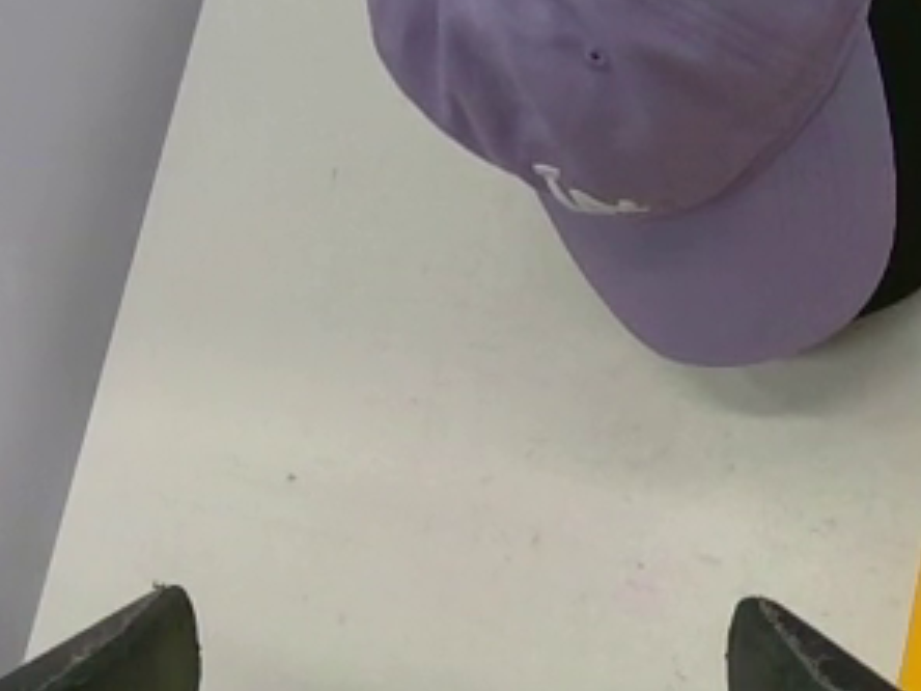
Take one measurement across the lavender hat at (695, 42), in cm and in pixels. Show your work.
Physical size: about 17.1 cm
Edges: (378, 42), (869, 42)
Size in pixels = 869 - 378 = 491 px
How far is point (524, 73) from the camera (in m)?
0.40
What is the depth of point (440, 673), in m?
0.65
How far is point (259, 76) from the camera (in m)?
0.88
